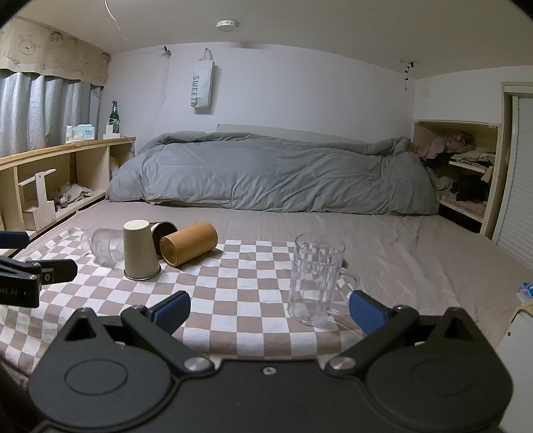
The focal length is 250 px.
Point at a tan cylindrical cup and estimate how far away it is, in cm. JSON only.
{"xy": [188, 243], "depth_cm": 48.8}
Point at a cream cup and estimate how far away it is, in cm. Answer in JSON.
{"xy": [139, 250], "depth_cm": 41.8}
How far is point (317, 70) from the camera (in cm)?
131.2
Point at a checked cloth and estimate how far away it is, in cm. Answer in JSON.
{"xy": [233, 283], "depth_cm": 45.5}
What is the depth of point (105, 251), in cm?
43.3
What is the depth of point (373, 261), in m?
0.750
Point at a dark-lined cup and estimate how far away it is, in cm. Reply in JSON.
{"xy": [163, 230], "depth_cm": 51.3}
